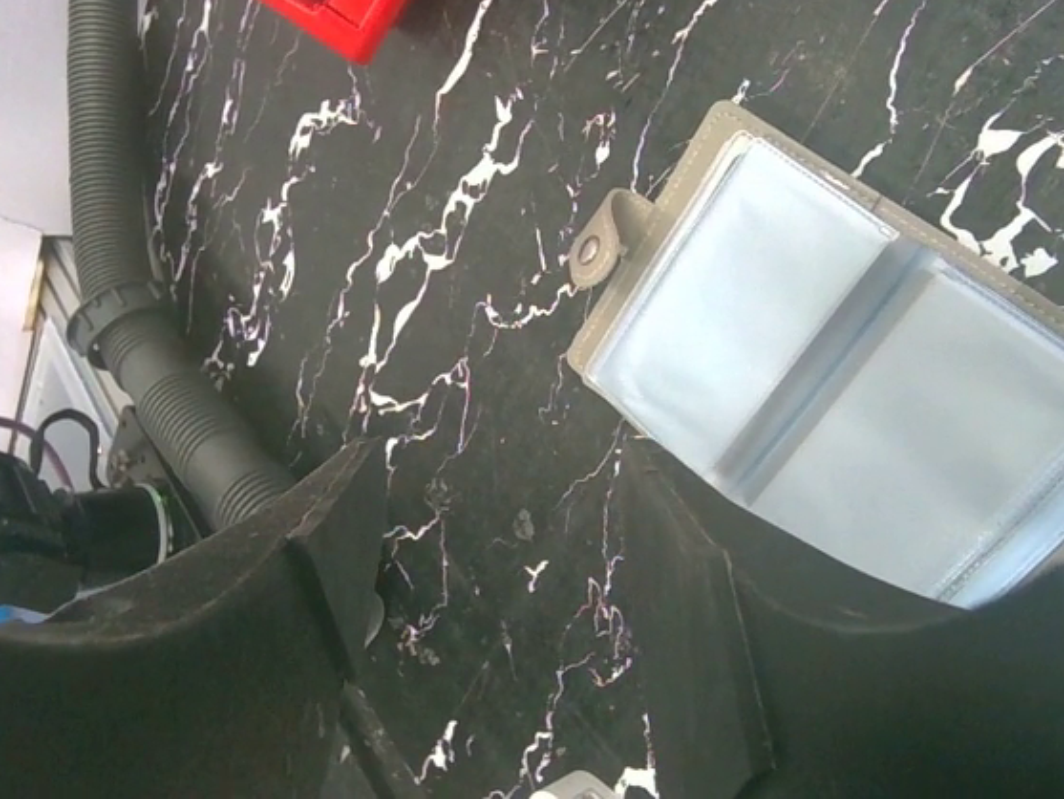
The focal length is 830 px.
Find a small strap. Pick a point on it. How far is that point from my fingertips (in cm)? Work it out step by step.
Where the fingertips would meet: at (500, 455), depth ≈ 14.9 cm
Small strap: at (125, 301), depth ≈ 50.7 cm
Forward = object depth - fingertip depth = 50.7 - 14.9 = 35.8 cm
Right of the fingertips ≈ -23.5 cm
Down from the fingertips ≈ -4.8 cm
Distance = √(forward² + right² + down²) = √(35.8² + (-23.5)² + (-4.8)²) = 43.1 cm
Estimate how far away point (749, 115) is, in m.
0.265
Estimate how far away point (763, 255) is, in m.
0.242
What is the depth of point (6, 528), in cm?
43.9
